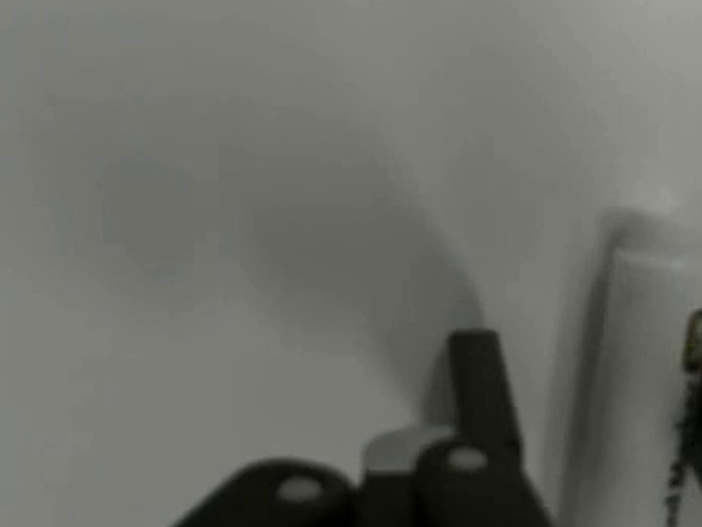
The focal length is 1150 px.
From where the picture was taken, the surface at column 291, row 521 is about 11.4 cm away.
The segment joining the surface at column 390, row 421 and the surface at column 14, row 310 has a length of 5.7 cm.
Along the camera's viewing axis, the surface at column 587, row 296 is 16.8 cm out.
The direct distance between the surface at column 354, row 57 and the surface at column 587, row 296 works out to 4.9 cm.
